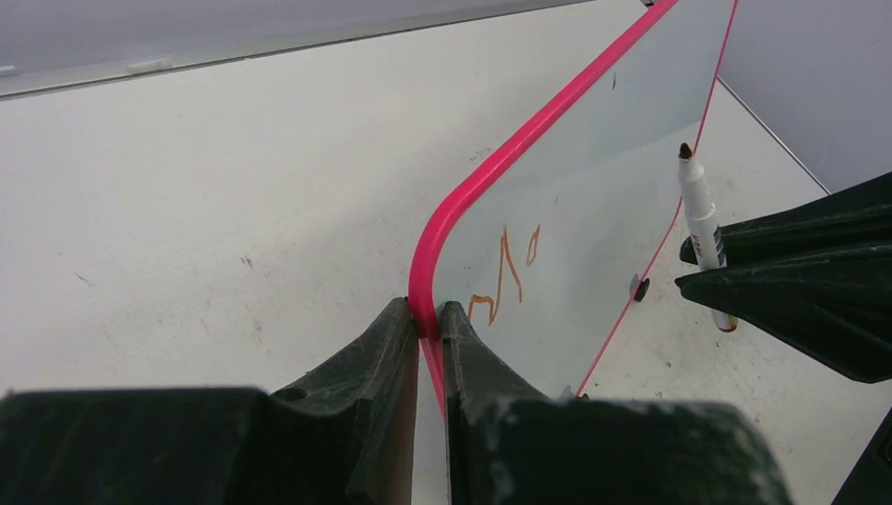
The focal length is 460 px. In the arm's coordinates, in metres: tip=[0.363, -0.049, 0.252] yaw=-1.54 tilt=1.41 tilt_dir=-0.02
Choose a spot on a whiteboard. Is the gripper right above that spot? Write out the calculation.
Whiteboard: at (546, 230)
Where the gripper would land: (427, 310)
Offset right in the picture ≈ 0.051 m
Offset up in the picture ≈ 0.045 m
Picture right, in the arm's axes = (cos(yaw), sin(yaw)) = (cos(-1.54), sin(-1.54)) = (0.031, -1.000)
Picture up, in the arm's axes = (-sin(yaw), cos(yaw)) = (1.000, 0.031)
Move = offset right * picture right + offset up * picture up = 0.051 * (0.031, -1.000) + 0.045 * (1.000, 0.031) = (0.047, -0.050) m
Target = tip + move = (0.363, -0.049) + (0.047, -0.050) = (0.410, -0.099) m
Length of the move = sqrt(0.047^2 + (-0.050)^2) = 0.069 m
Lined up (within 0.02 m)? 0.069 >= 0.02, so no
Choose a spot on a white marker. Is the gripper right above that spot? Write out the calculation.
White marker: at (692, 178)
Where the gripper would land: (427, 310)
Offset right in the picture ≈ 0.078 m
Offset up in the picture ≈ 0.040 m
Picture right, in the arm's axes = (cos(yaw), sin(yaw)) = (cos(-1.54), sin(-1.54)) = (0.031, -1.000)
Picture up, in the arm's axes = (-sin(yaw), cos(yaw)) = (1.000, 0.031)
Move = offset right * picture right + offset up * picture up = 0.078 * (0.031, -1.000) + 0.040 * (1.000, 0.031) = (0.042, -0.077) m
Target = tip + move = (0.363, -0.049) + (0.042, -0.077) = (0.405, -0.126) m
Length of the move = sqrt(0.042^2 + (-0.077)^2) = 0.088 m
Lined up (within 0.02 m)? 0.088 >= 0.02, so no
